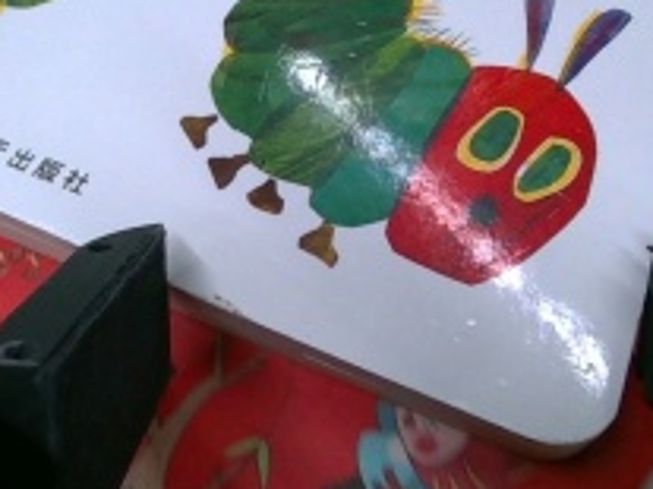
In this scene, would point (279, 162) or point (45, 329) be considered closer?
point (45, 329)

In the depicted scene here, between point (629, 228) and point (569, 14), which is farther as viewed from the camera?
point (569, 14)

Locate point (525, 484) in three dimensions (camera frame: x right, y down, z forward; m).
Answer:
(0.028, 0.033, 0.096)

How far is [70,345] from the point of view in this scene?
0.064 meters

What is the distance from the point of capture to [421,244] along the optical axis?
93 mm

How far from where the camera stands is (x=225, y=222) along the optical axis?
9.5 cm

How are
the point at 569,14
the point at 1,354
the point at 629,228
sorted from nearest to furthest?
the point at 1,354
the point at 629,228
the point at 569,14

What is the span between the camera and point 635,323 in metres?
0.087

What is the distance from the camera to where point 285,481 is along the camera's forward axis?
0.320ft

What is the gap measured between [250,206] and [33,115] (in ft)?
0.124

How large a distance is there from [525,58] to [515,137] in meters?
0.016

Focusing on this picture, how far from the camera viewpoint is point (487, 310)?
8.8cm

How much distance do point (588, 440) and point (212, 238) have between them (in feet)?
0.177

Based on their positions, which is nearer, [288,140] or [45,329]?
[45,329]

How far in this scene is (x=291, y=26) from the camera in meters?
0.113

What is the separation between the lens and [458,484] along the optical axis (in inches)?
3.79

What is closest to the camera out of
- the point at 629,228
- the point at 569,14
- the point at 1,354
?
the point at 1,354

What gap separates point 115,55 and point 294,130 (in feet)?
0.111

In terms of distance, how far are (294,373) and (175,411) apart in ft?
0.061

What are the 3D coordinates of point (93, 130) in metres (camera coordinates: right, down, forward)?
(-0.035, -0.017, 0.102)

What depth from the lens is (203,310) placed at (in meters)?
0.095

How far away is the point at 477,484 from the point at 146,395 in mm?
47

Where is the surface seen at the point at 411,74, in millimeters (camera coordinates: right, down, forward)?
(13, -27, 106)
